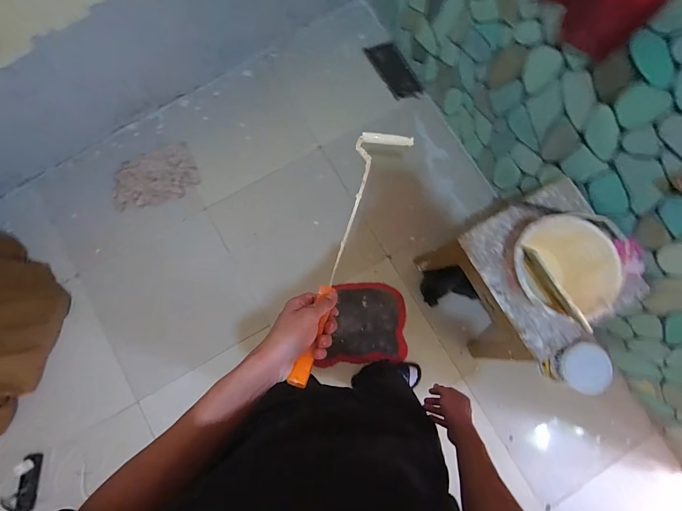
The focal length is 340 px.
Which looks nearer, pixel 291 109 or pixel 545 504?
pixel 545 504

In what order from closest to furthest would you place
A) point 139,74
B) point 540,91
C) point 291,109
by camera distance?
point 540,91 < point 139,74 < point 291,109

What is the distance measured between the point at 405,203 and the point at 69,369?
161.4 centimetres

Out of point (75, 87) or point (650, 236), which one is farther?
point (75, 87)

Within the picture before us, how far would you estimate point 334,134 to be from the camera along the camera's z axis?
66.30 inches

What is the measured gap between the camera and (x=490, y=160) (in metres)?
1.499

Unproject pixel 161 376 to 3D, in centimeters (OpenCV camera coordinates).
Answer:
(-76.7, 51.9, 146.6)

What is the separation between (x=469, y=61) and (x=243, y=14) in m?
0.974

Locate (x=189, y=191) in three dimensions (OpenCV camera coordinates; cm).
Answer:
(-68.7, -29.0, 155.1)

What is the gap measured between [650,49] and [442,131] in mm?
901

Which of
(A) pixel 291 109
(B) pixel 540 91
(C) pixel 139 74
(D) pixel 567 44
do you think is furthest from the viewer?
(A) pixel 291 109

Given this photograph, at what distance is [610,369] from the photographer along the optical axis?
50.27 inches

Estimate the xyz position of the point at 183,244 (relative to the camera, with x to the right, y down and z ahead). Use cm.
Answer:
(-70.6, -4.7, 153.9)

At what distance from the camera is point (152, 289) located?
1508 millimetres

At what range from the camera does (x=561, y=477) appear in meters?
1.460

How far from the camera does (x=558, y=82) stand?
3.358ft

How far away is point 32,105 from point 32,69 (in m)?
0.140

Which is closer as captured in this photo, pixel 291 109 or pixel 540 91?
pixel 540 91

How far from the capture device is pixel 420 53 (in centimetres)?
155.7

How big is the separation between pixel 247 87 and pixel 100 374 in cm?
147.0

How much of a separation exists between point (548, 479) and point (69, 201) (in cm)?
243.9

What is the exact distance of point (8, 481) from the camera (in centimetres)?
128.6

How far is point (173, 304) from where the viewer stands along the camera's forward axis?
1522 mm
